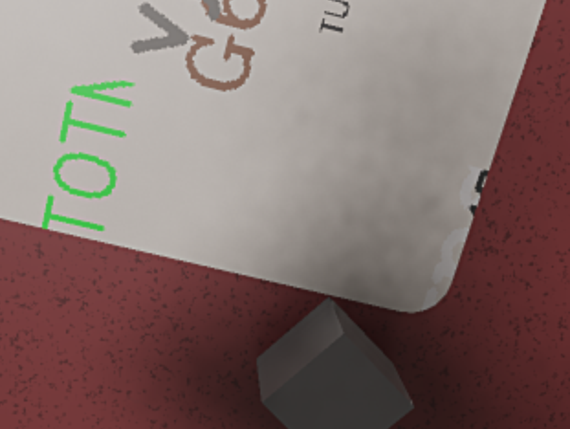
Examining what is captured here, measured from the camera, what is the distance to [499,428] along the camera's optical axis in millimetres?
281

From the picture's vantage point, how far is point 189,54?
0.799 ft

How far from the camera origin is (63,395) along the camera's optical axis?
0.27 metres

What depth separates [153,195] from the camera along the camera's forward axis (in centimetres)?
25.2

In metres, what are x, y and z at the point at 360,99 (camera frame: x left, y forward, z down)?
(-0.021, 0.251, -0.032)

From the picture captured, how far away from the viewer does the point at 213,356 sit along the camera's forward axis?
267 millimetres

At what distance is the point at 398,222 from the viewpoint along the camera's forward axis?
0.855ft

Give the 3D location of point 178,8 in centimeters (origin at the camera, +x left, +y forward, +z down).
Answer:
(2.9, 24.0, -5.6)

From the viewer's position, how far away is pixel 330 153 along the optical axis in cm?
25.4

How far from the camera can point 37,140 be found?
24.6 cm

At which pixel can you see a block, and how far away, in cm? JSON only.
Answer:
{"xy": [330, 385], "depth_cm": 24.0}
